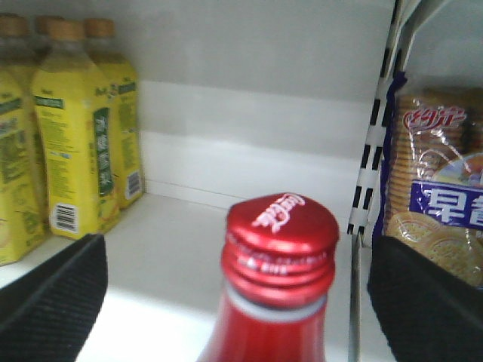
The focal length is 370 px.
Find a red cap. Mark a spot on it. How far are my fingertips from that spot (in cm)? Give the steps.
Where the fingertips would meet: at (241, 261), depth ≈ 12.0 cm
Red cap: at (281, 227), depth ≈ 8.7 cm
Ahead = object depth - fingertip depth = 8.7 - 12.0 = -3.3 cm
Right of the fingertips ≈ 0.9 cm
Down from the fingertips ≈ -1.6 cm
Distance = √(ahead² + right² + down²) = √((-3.3)² + 0.9² + (-1.6)²) = 3.8 cm
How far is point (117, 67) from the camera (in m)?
0.39
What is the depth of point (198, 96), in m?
0.43
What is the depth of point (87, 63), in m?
0.34
